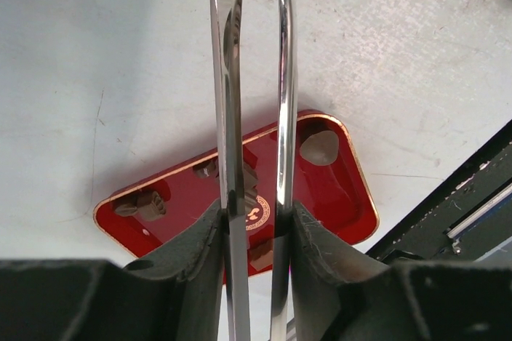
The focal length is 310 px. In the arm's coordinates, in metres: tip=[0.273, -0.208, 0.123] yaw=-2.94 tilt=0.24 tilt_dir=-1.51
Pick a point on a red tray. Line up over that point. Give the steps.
Red tray: at (330, 188)
Spot straight below the gripper: (254, 100)
Error right in the picture ≈ 0.072 m
Error up in the picture ≈ -0.094 m
Picture right, in the arm's axes = (cos(yaw), sin(yaw)) = (cos(-2.94), sin(-2.94)) = (-0.980, -0.200)
Picture up, in the arm's axes = (-sin(yaw), cos(yaw)) = (0.200, -0.980)
Move = error right · picture right + error up · picture up = 0.072 · (-0.980, -0.200) + (-0.094) · (0.200, -0.980) = (-0.089, 0.078) m
Target = tip + move = (0.273, -0.208) + (-0.089, 0.078) = (0.184, -0.130) m
Length of the move = √((-0.089)² + 0.078²) = 0.118 m
Lined up before moving (within 0.02 m)? 0.118 ≥ 0.02, so no
